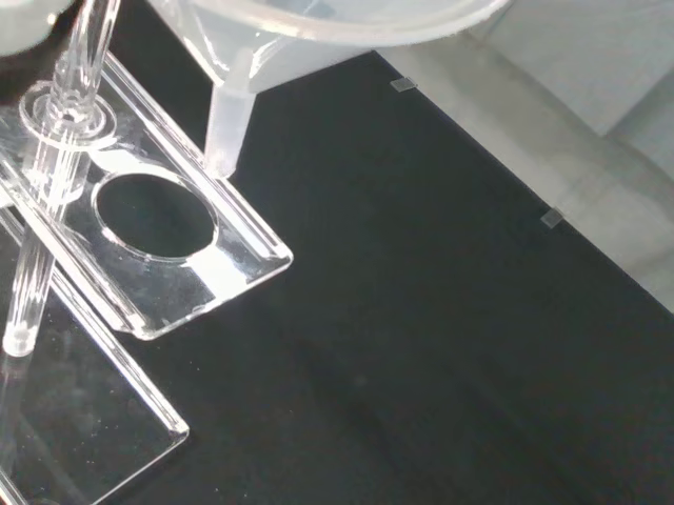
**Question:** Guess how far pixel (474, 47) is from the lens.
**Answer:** 838 millimeters.

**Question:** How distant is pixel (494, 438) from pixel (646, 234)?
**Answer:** 408 millimeters.

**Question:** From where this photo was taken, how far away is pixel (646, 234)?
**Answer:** 770 millimeters.

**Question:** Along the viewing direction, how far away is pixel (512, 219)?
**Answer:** 710 millimeters.

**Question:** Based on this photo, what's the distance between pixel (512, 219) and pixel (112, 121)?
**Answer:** 532 millimeters.

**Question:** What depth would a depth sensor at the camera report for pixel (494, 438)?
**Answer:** 489 millimeters.

